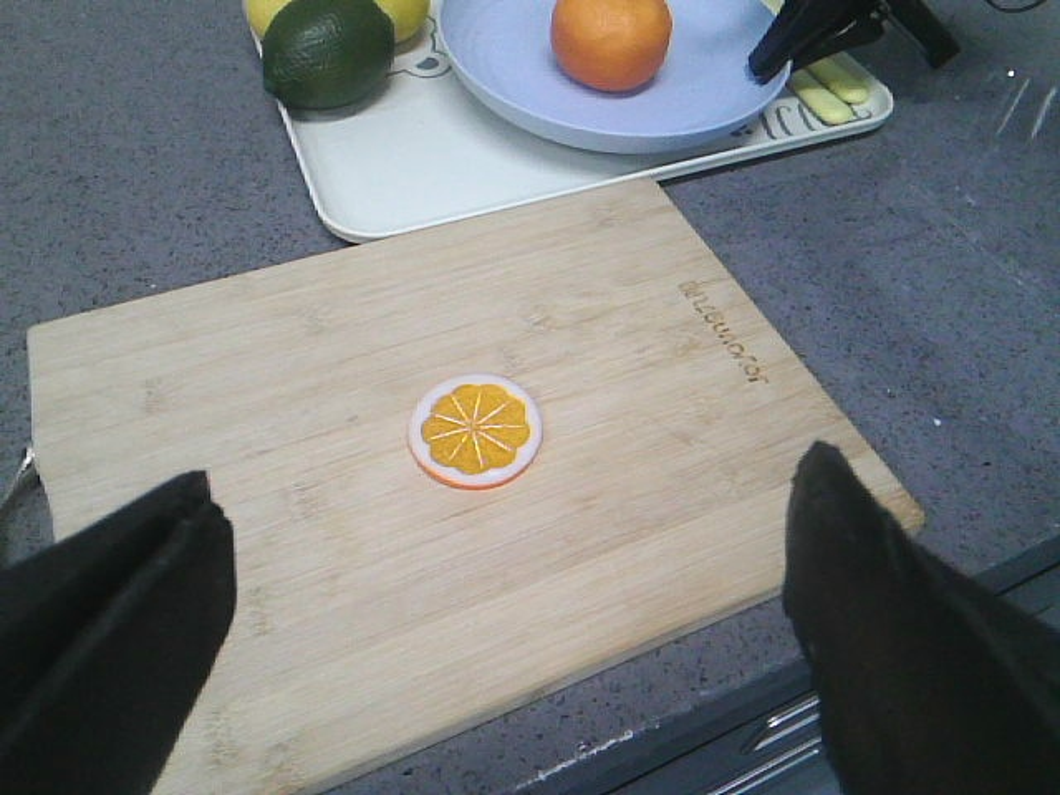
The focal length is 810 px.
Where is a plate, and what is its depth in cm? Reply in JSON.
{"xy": [704, 91], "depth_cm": 54.2}
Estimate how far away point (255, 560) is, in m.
0.310
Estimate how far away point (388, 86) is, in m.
0.539
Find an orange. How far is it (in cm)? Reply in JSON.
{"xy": [608, 42], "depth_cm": 48.1}
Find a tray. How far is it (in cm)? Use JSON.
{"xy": [424, 158], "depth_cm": 49.1}
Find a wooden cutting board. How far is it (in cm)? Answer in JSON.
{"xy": [409, 605], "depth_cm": 30.2}
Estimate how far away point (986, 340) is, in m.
0.405
